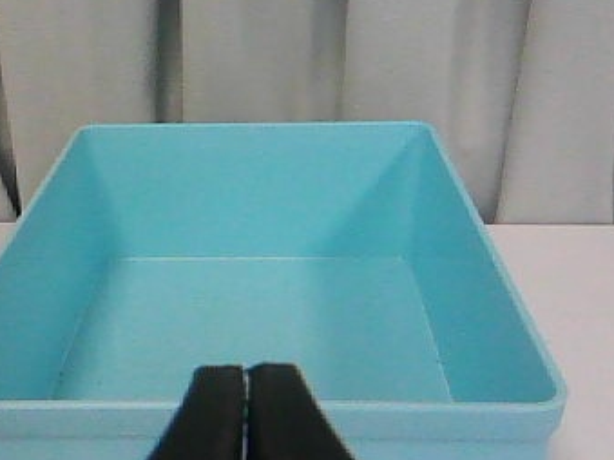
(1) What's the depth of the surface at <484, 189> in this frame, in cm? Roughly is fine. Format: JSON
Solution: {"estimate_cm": 67}
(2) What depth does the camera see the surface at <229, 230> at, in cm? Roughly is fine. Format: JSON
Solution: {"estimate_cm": 61}
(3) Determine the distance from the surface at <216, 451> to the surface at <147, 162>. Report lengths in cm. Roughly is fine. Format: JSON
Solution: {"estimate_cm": 51}
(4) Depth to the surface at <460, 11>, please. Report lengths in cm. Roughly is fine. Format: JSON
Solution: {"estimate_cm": 60}
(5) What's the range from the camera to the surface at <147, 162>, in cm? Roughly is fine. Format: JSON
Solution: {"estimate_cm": 59}
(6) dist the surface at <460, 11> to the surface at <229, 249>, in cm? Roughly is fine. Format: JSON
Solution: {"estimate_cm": 22}
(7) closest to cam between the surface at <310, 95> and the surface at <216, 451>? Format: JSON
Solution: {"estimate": "surface at <216, 451>"}
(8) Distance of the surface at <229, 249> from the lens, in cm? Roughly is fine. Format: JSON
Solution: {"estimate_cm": 62}
